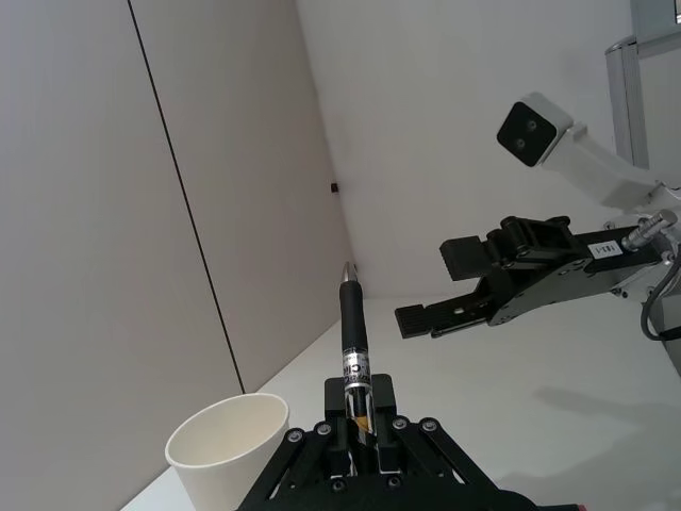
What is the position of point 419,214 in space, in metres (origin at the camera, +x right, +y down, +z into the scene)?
(0.154, -0.069, 0.832)

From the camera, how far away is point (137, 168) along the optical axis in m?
0.49

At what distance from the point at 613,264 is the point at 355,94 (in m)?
0.67

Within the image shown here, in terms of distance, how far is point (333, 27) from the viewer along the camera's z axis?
0.81m

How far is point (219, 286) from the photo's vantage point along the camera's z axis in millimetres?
577

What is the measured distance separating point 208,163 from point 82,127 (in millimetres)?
173

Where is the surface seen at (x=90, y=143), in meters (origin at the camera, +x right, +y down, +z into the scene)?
(-0.267, -0.112, 0.441)

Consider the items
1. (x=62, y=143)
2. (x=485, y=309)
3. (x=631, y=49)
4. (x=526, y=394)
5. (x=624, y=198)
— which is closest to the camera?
(x=485, y=309)

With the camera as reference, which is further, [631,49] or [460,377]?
[631,49]

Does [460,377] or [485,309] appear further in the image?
[460,377]

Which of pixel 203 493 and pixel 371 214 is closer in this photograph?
pixel 203 493

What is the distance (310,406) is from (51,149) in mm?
406

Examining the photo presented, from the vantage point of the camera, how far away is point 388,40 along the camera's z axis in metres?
0.77

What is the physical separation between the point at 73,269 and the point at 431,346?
47.9 centimetres

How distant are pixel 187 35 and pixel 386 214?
475mm

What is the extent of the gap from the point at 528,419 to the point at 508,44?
22.91 inches

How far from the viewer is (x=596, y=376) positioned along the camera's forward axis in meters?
0.47

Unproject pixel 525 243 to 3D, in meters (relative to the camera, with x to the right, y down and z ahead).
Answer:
(0.082, -0.003, 0.187)

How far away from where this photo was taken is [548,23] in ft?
2.14

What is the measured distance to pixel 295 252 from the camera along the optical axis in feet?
2.44

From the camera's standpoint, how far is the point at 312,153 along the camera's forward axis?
0.83 metres

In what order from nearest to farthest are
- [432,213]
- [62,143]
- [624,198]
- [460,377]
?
[624,198], [62,143], [460,377], [432,213]

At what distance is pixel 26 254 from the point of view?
1.224 ft
